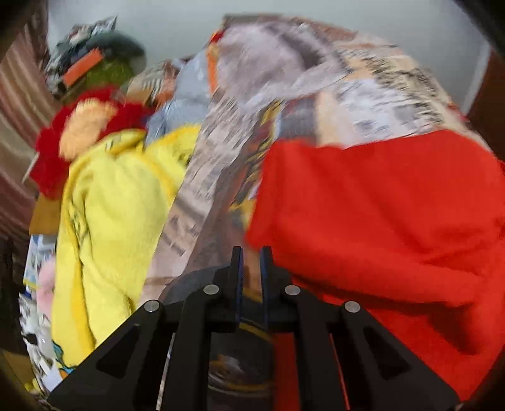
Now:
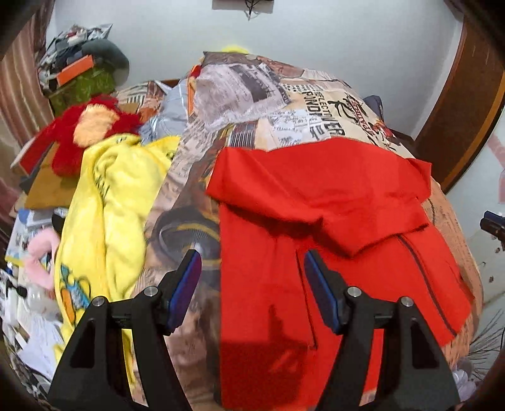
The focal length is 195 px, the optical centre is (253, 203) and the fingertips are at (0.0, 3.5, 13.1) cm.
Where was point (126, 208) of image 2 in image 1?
[105, 280]
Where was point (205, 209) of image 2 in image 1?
[248, 280]
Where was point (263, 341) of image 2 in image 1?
out of view
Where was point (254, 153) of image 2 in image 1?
[325, 153]
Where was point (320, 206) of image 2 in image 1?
[445, 262]
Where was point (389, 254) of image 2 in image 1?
out of view
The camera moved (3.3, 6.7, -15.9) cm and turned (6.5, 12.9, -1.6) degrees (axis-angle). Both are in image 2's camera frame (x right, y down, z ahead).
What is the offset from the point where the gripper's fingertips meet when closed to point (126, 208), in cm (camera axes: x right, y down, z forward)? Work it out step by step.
Match in image 1: (105, 280)
Lens distortion: too large to triangulate
Depth ≈ 24.2 cm
Right of the camera ≈ -18.6 cm
Down from the camera ≈ 0.7 cm
From the fingertips = (right, down, depth) - fingertips = (-18.6, 0.7, 24.2) - (0.0, 3.5, 13.1) = (-18.6, -2.8, 11.1) cm
Between the fingers? no
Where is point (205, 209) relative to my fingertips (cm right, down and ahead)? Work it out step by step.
Match in image 1: (248, 280)
Lens distortion: small
Without the rotation = (248, 280) rotated by (-6.5, -12.9, 1.6) degrees = (199, 309)
Shift in y = 309 - 209 = 100 px
Pixels from centre = 309 - 203 = 106 px
Depth = (focal length · move down - pixels from centre · move ahead) / shift = (195 · 6.7 - 106 · (-15.9)) / 100 = (1306.5 - (-1685.4)) / 100 = 2991.9 / 100 = 29.9 cm
Right of the camera ≈ -7.5 cm
Down from the camera ≈ 0.8 cm
From the fingertips = (right, down, depth) - fingertips = (-7.5, 0.8, 29.9) - (0.0, 3.5, 13.1) = (-7.5, -2.7, 16.8) cm
Between the fingers? no
